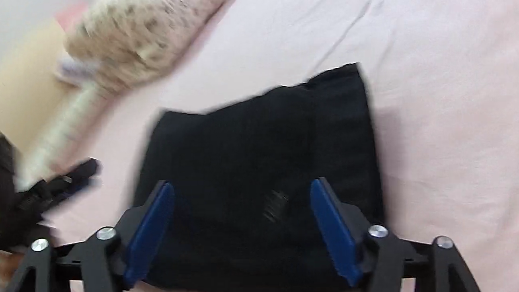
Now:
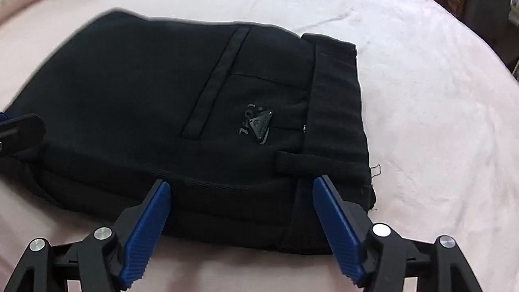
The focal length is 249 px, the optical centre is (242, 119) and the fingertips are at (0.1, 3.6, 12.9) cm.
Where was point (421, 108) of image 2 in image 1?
[459, 91]
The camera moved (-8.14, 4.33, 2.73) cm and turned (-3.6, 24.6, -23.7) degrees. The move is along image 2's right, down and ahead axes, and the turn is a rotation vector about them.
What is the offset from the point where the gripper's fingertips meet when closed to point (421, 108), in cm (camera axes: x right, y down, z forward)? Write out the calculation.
Match in image 1: (459, 91)
Lens distortion: too large to triangulate
Estimated depth ≈ 23.4 cm
Right of the camera ≈ 20.7 cm
Down from the camera ≈ -1.2 cm
From the fingertips = (right, down, depth) − fingertips = (20.7, -1.2, 23.4) − (0.1, 3.6, 12.9) = (20.6, -4.8, 10.5) cm
Between the fingers? no
